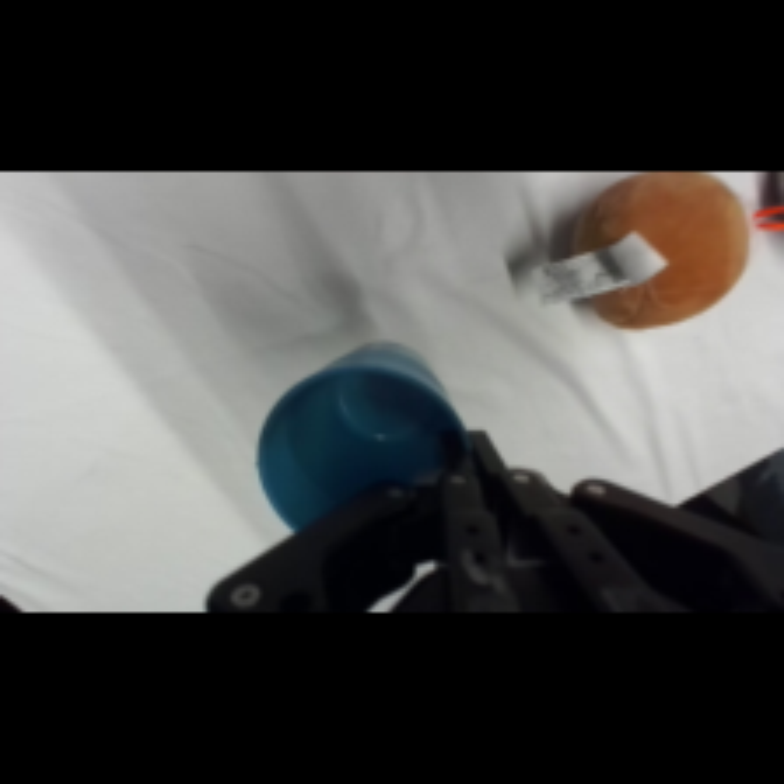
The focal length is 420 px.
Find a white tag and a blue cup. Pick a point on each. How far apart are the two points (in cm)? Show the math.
White tag: pixel (628, 264), depth ≈ 22.8 cm
Blue cup: pixel (376, 414), depth ≈ 21.2 cm
Gap in the image plane ≈ 15.7 cm
Depth gap = 22.8 - 21.2 = 1.6 cm
Distance = √(gap in the image plane² + depth gap²) = √(15.7² + 1.6²) = 15.8 cm
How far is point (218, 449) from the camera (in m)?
0.328
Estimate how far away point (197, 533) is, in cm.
35.4
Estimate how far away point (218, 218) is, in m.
0.270
